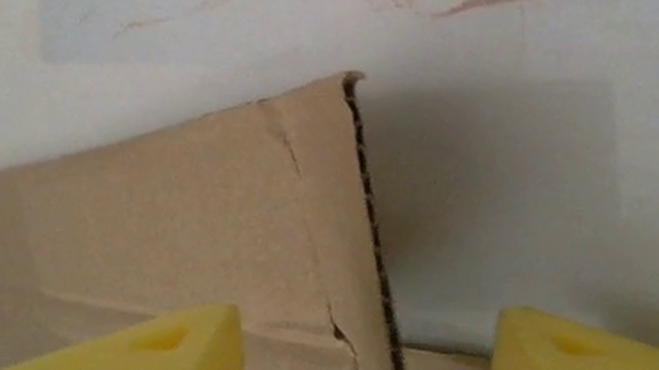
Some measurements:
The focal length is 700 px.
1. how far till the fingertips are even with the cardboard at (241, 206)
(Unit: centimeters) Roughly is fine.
7 centimeters.
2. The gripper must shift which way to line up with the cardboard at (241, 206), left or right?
Left.
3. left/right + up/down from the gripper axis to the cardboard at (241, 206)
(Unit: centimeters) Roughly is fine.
Left by 3 centimeters; down by 3 centimeters.
